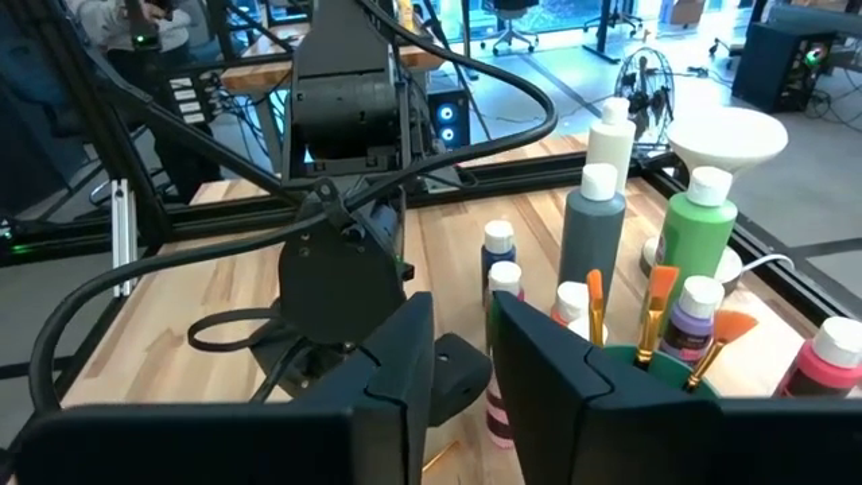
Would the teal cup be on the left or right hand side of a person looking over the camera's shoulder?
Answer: right
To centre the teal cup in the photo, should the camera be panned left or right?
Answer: right
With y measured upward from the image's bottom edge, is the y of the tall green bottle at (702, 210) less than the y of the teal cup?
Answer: no
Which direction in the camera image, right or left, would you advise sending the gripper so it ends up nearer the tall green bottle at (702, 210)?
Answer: right
